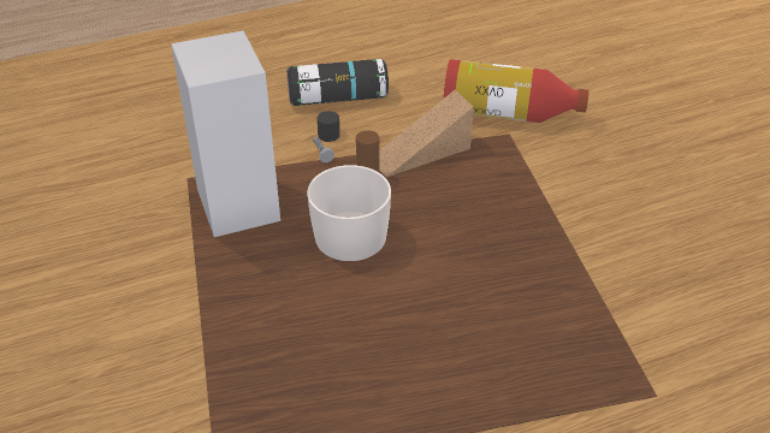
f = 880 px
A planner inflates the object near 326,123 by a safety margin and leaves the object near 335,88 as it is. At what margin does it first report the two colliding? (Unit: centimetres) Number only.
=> 4.2
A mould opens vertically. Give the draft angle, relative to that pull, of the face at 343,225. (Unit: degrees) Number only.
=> 1
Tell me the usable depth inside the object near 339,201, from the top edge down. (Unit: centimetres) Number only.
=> 6.4
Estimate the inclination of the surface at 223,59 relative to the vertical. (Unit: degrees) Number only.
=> 90
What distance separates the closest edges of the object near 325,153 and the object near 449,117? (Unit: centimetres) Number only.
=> 4.5
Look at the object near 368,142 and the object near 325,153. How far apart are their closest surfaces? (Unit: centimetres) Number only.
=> 3.9
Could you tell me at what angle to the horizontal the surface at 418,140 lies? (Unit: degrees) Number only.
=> 28
